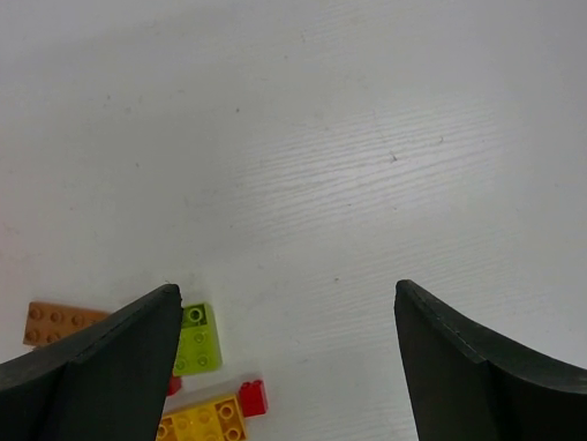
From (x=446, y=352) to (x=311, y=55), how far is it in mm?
301

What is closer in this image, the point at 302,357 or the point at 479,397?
the point at 479,397

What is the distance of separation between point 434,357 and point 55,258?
1.062ft

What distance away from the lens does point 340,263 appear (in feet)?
1.097

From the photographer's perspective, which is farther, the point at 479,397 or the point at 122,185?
the point at 122,185

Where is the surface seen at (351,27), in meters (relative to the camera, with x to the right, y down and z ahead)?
(0.044, -0.148, 0.352)

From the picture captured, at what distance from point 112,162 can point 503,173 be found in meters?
0.295

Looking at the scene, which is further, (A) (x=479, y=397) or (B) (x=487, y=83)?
(B) (x=487, y=83)

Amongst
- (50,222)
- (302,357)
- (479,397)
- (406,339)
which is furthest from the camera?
(50,222)

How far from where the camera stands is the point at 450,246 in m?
0.331

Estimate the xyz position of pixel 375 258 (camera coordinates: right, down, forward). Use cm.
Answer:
(6.0, 2.8, 33.3)

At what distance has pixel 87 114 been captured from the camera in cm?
35.7

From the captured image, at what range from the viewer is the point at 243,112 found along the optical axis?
35.0 cm

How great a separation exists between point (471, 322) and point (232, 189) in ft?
0.861

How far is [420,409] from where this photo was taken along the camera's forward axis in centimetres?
12.0

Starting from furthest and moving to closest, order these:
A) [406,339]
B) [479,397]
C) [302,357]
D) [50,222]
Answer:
1. [50,222]
2. [302,357]
3. [406,339]
4. [479,397]

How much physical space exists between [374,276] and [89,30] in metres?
0.293

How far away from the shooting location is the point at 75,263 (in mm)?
346

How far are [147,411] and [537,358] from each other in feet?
0.302

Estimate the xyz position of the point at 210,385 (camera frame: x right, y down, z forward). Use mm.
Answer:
(-61, 120, 331)

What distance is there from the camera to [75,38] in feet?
1.193

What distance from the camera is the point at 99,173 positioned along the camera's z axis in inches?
13.84

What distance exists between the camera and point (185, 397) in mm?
331
